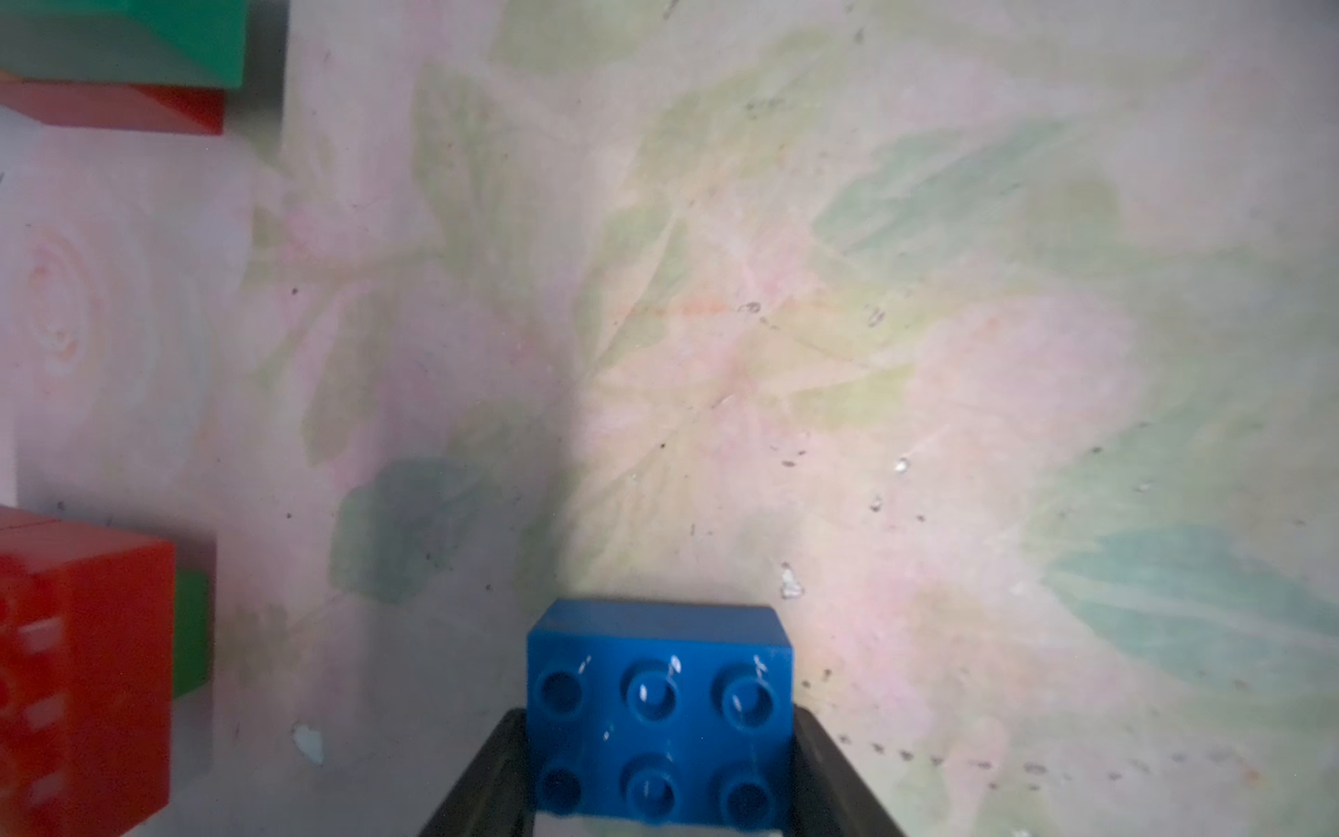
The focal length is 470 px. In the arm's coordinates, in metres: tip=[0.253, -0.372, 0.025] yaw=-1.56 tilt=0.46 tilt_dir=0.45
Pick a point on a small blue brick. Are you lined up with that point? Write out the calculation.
Small blue brick: at (657, 710)
Where the gripper would land: (655, 714)
Offset right in the image ≈ 0.003 m
Offset up in the image ≈ 0.009 m
Image right, in the arm's axes = (cos(yaw), sin(yaw)) = (cos(-1.56), sin(-1.56)) = (0.011, -1.000)
Image up, in the arm's axes = (-sin(yaw), cos(yaw)) = (1.000, 0.011)
Move = offset right * image right + offset up * image up = 0.003 * (0.011, -1.000) + 0.009 * (1.000, 0.011) = (0.009, -0.003) m
Target = tip + move = (0.253, -0.372) + (0.009, -0.003) = (0.262, -0.375) m
Length of the move = sqrt(0.009^2 + (-0.003)^2) = 0.009 m
Lined up (within 0.02 m)? 0.009 < 0.02, so yes
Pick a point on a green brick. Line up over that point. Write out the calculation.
Green brick: at (192, 582)
Where the gripper would land: (655, 714)
Offset right in the image ≈ -0.126 m
Offset up in the image ≈ 0.016 m
Image right, in the arm's axes = (cos(yaw), sin(yaw)) = (cos(-1.56), sin(-1.56)) = (0.011, -1.000)
Image up, in the arm's axes = (-sin(yaw), cos(yaw)) = (1.000, 0.011)
Move = offset right * image right + offset up * image up = -0.126 * (0.011, -1.000) + 0.016 * (1.000, 0.011) = (0.015, 0.126) m
Target = tip + move = (0.253, -0.372) + (0.015, 0.126) = (0.268, -0.246) m
Length of the move = sqrt(0.015^2 + 0.126^2) = 0.127 m
Already lined up (within 0.02 m)? 0.127 >= 0.02, so no
